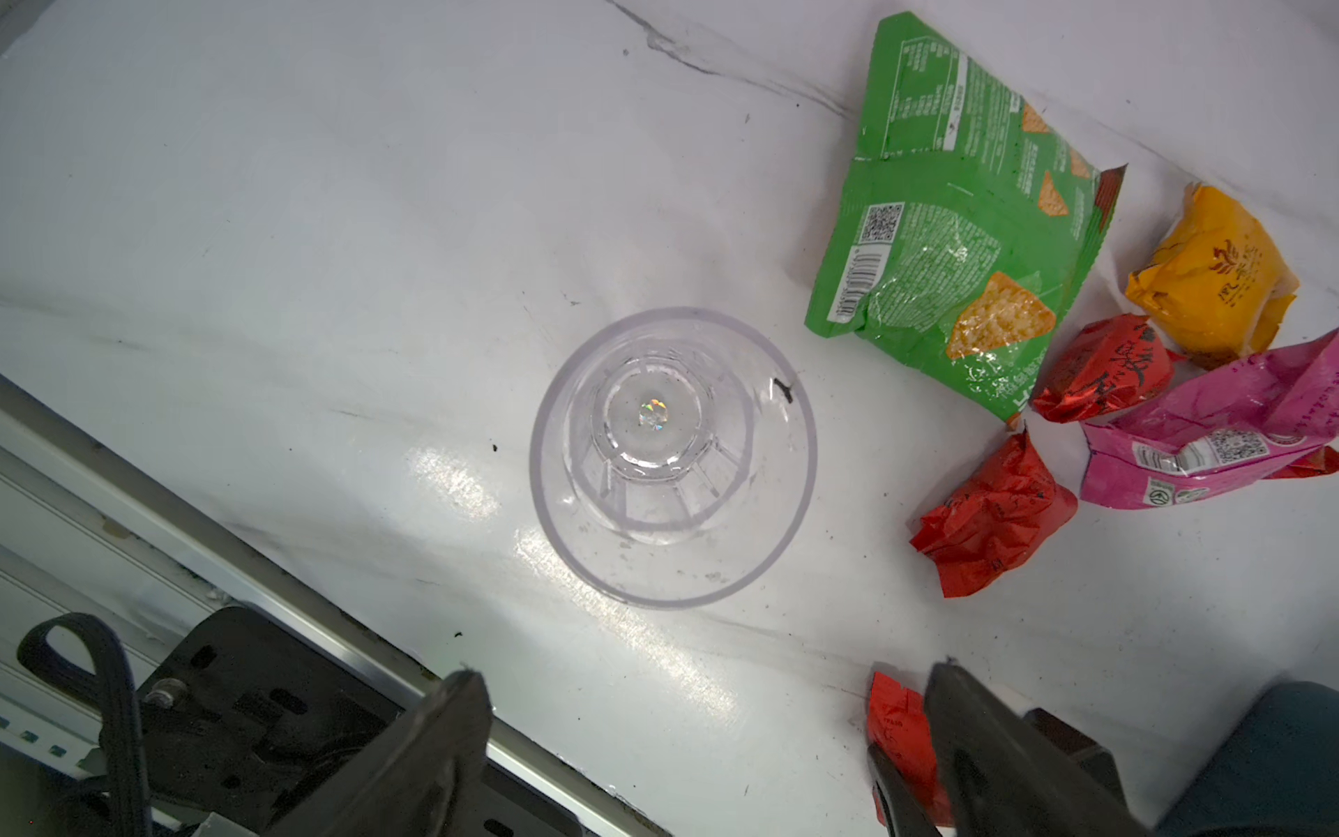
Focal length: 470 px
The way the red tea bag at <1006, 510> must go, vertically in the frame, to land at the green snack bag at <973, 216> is up.
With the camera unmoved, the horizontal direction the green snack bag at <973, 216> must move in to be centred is left.
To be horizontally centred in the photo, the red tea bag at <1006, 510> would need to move left.
